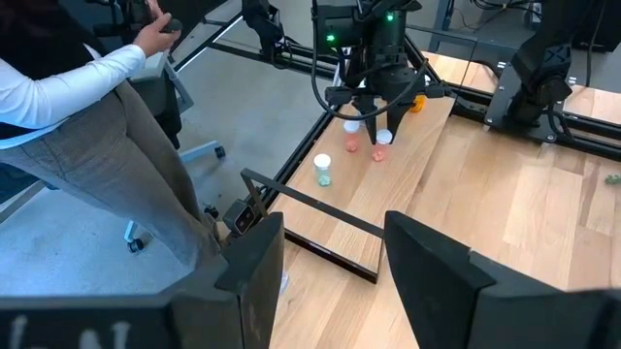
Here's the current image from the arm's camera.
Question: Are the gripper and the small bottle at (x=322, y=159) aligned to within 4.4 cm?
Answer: No

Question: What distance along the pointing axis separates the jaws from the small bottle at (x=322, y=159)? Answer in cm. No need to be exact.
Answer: About 38 cm

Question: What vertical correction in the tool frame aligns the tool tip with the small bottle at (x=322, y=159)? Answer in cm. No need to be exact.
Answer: Down 10 cm

